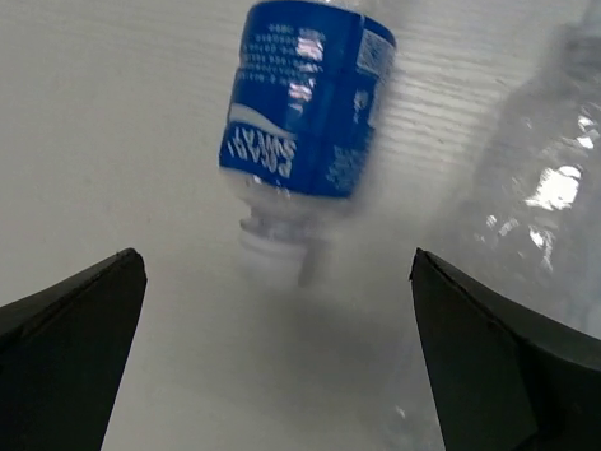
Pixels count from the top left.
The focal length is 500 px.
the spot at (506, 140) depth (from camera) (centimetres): 23.0
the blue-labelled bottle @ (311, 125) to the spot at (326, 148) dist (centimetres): 1.1
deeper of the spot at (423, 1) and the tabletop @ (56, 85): tabletop @ (56, 85)
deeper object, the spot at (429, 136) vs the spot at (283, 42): spot at (429, 136)
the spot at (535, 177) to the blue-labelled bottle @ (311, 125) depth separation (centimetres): 4.6
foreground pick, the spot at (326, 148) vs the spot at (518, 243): spot at (326, 148)
